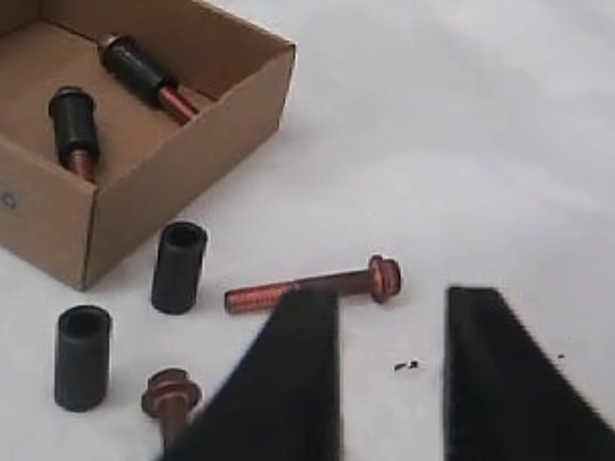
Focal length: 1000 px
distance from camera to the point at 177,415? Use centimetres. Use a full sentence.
In camera coordinates, the point at 177,415 has a depth of 35.6 cm.

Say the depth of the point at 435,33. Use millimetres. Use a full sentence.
The distance between the lens and the point at 435,33 is 612 mm.

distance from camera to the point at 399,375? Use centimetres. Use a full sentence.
The point at 399,375 lies at roughly 39.5 cm from the camera.

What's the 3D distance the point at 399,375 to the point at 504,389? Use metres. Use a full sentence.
A string stretched from the point at 399,375 to the point at 504,389 would measure 0.306 m.

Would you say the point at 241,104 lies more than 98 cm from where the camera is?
Nope

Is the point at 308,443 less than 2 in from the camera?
Nope

